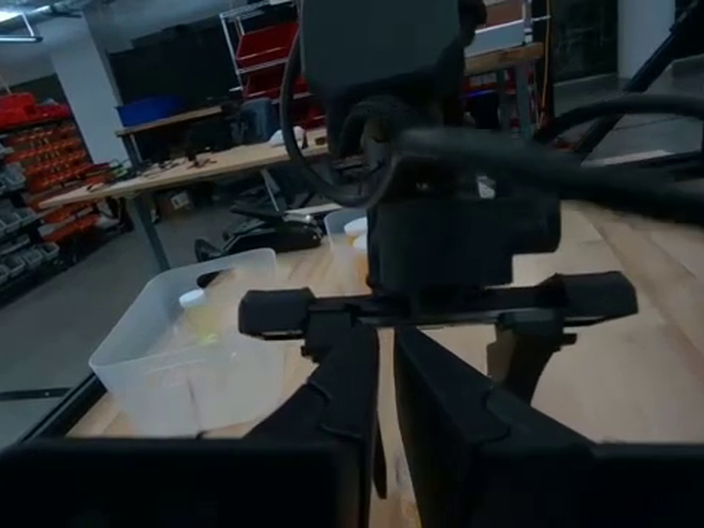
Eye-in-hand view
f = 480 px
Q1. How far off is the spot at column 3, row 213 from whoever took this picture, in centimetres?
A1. roughly 363.2 centimetres

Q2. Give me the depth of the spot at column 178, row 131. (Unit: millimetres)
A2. roughly 4156 millimetres

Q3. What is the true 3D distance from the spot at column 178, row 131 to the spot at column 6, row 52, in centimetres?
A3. roughly 244.8 centimetres

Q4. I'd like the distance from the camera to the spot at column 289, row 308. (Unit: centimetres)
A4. roughly 22.3 centimetres

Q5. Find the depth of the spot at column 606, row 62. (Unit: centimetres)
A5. roughly 474.9 centimetres

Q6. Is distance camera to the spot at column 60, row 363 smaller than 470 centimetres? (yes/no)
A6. yes

